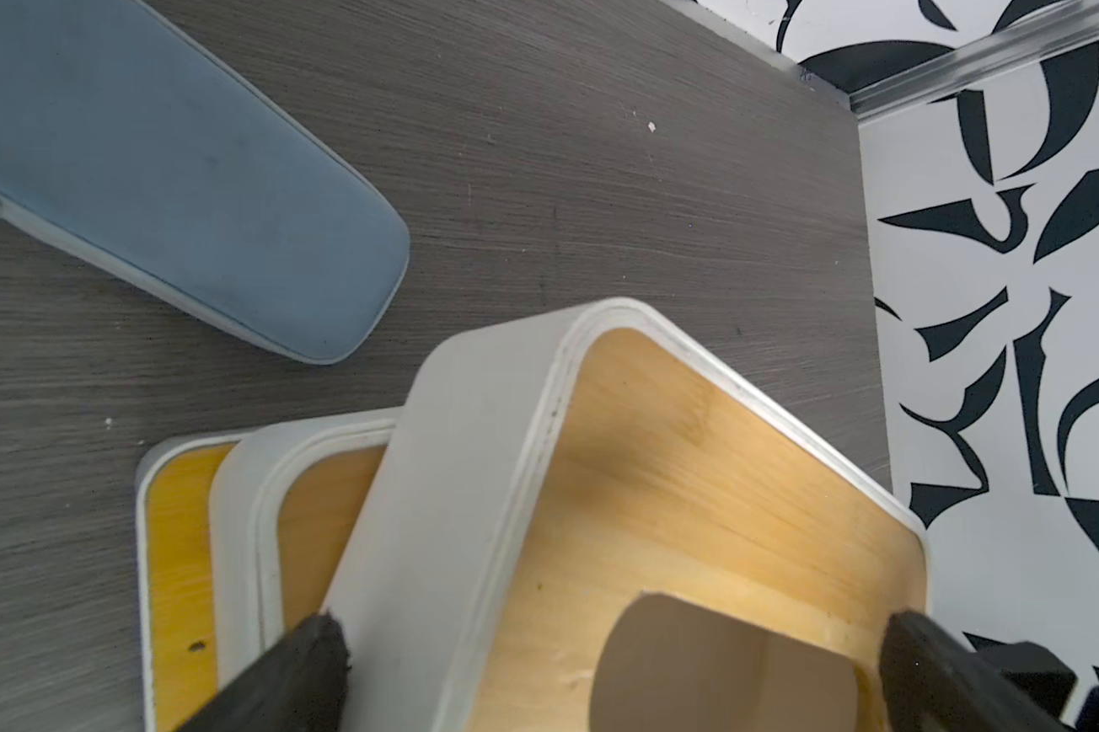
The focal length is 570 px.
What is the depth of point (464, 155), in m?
0.334
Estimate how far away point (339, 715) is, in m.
0.095
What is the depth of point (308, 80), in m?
0.277
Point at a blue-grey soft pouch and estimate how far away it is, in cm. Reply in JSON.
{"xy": [29, 90], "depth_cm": 18.0}
